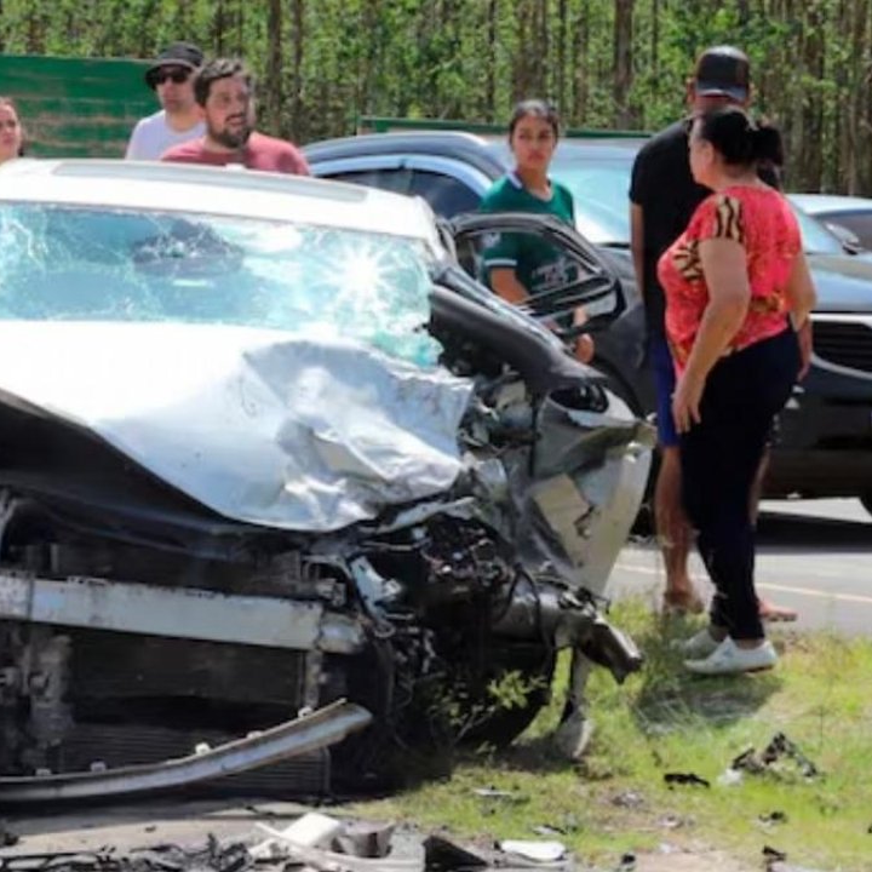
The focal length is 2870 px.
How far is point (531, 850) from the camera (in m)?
6.543
